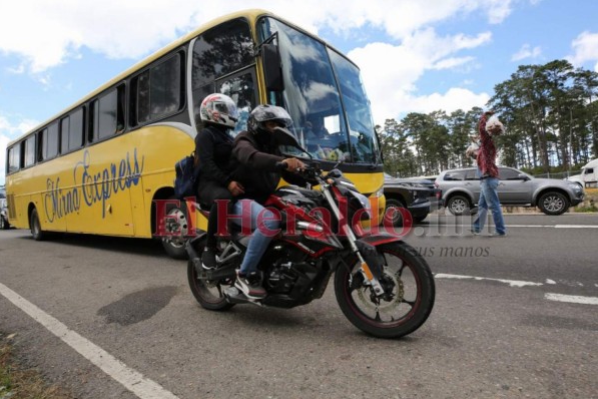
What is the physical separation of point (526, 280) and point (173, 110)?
4.96 m

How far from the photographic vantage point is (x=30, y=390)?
79.7 inches

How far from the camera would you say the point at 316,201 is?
270 cm

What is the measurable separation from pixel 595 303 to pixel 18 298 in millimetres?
5597

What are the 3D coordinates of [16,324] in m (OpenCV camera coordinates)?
(-2.43, 1.07, 3.20)

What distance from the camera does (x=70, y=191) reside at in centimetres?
830

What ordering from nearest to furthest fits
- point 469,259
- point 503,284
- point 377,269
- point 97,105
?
point 377,269
point 503,284
point 469,259
point 97,105

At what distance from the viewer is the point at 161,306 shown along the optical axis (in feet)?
11.7

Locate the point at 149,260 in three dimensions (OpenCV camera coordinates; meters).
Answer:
(-2.44, 0.99, 6.09)

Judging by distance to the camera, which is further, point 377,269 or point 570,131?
point 570,131

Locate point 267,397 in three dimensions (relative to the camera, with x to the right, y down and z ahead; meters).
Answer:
(-0.16, 1.01, 1.91)

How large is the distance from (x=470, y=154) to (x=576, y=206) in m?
7.15

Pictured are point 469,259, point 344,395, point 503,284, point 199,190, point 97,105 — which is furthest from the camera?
point 97,105

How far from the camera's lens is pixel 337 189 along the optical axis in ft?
8.58

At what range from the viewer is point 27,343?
2.76 m

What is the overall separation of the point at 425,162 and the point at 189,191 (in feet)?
255

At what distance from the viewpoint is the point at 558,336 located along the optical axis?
2465mm

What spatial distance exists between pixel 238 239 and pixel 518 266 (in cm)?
355

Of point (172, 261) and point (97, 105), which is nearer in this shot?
point (172, 261)

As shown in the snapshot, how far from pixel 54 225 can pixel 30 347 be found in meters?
7.80

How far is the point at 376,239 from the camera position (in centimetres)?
251

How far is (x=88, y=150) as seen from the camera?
7.52 metres
